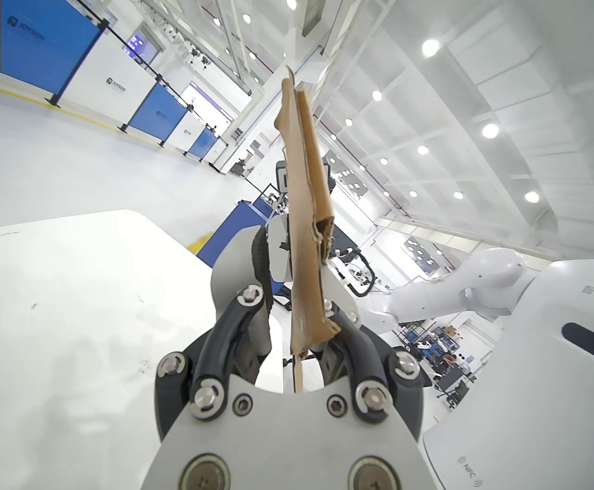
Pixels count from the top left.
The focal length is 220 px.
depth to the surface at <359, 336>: 7.9 cm.
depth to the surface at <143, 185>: 255.7 cm.
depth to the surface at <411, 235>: 602.0 cm.
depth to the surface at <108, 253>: 43.9 cm.
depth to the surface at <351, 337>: 7.9 cm.
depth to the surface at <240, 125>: 565.7 cm.
